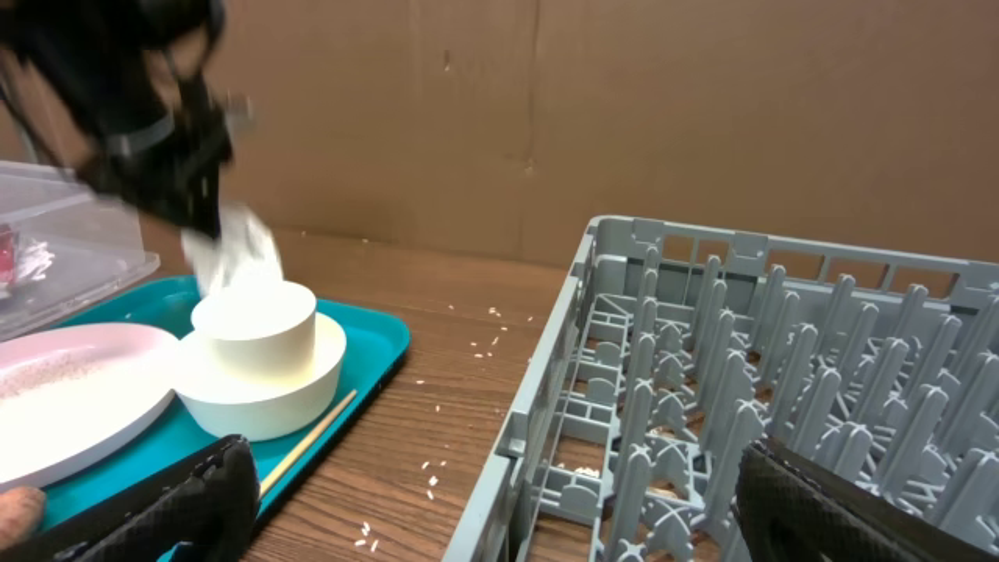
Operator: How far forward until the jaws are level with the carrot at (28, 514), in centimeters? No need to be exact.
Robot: Around 12 cm forward.
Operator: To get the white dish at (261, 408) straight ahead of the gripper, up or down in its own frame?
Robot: It's down.
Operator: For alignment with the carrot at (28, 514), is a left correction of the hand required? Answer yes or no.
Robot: Yes
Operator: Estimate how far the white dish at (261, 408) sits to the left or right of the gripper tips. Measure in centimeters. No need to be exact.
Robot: About 15 cm to the left, I think.
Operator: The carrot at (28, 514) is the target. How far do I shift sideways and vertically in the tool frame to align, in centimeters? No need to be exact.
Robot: You'd move 25 cm to the left and 15 cm down.
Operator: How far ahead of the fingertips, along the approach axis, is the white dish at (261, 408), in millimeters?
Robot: Still 183 mm.
